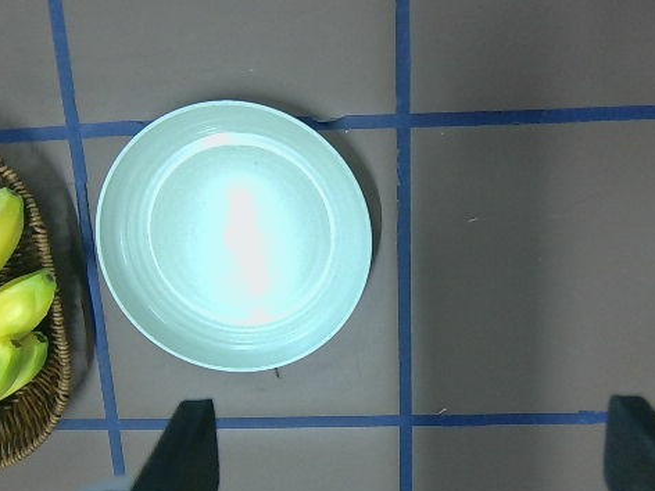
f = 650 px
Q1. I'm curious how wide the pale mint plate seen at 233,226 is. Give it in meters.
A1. around 0.194 meters

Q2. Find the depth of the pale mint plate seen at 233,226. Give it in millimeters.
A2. around 475 millimeters

